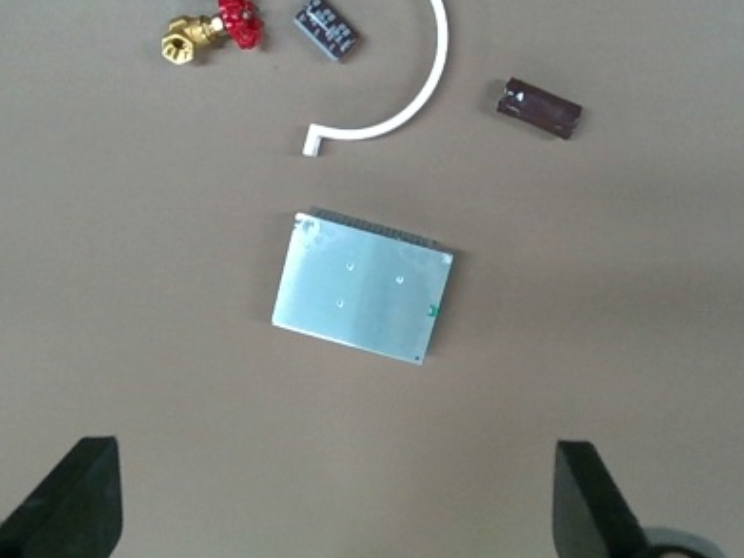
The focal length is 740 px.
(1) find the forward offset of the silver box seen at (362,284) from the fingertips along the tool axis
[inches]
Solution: About 17.1 in.
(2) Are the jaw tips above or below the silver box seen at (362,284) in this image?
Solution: Below.
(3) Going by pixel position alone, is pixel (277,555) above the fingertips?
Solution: Nope.
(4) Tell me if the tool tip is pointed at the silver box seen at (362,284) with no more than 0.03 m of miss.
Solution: nope
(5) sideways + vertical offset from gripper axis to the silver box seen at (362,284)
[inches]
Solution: 0.3 in left, then 1.7 in down.
